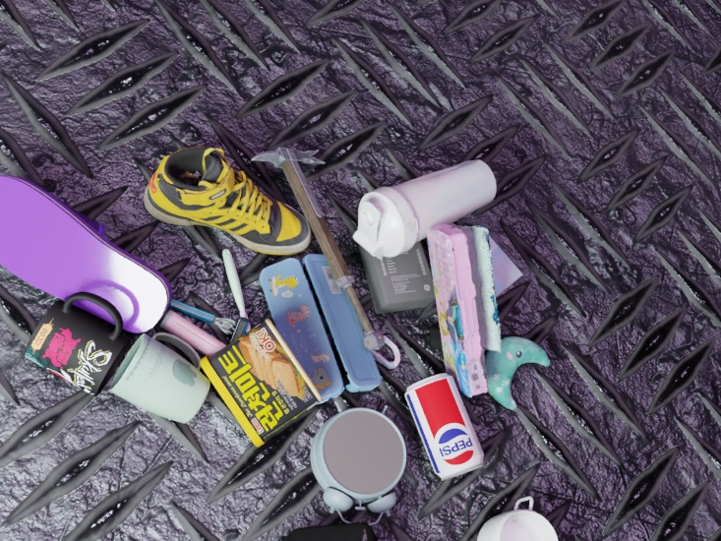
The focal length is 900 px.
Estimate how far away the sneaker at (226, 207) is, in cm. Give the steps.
Edges: (149, 179), (310, 230)
Real span across the line of sight: about 22.7 cm
Apparent span = sqrt((310 - 149)^2 + (230 - 179)^2) = 169 px
Distance = focal length * real span / apparent span = 900 * 22.7 / 169 = 120.9 cm
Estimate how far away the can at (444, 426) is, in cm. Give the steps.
Edges: (424, 378), (464, 474)
Real span across the line of sight: about 13.9 cm
Apparent span = sqrt((464 - 424)^2 + (474 - 378)^2) = 104 px
Distance = focal length * real span / apparent span = 900 * 13.9 / 104 = 120.3 cm
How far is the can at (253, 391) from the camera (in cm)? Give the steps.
Edges: (233, 339), (289, 423)
Real span across the line of sight: about 12.8 cm
Apparent span = sqrt((289 - 233)^2 + (423 - 339)^2) = 101 px
Distance = focal length * real span / apparent span = 900 * 12.8 / 101 = 114.1 cm
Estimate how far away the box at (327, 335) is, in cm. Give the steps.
Edges: (283, 259), (355, 392)
Real span across the line of sight: about 20.5 cm
Apparent span = sqrt((355 - 283)^2 + (392 - 259)^2) = 151 px
Distance = focal length * real span / apparent span = 900 * 20.5 / 151 = 122.2 cm
